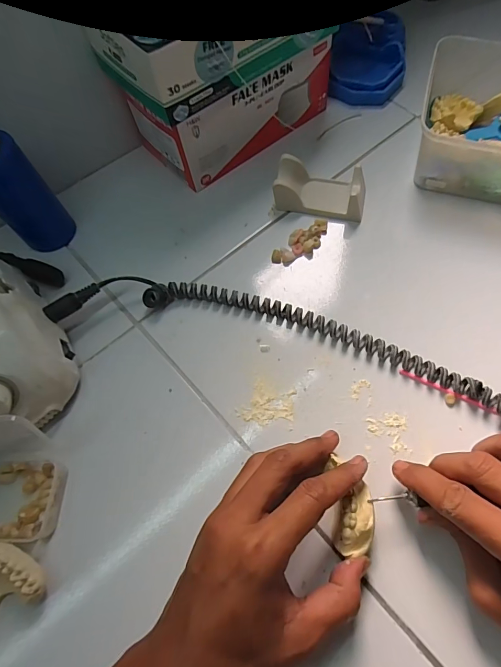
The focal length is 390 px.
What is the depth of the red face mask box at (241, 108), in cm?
41.0
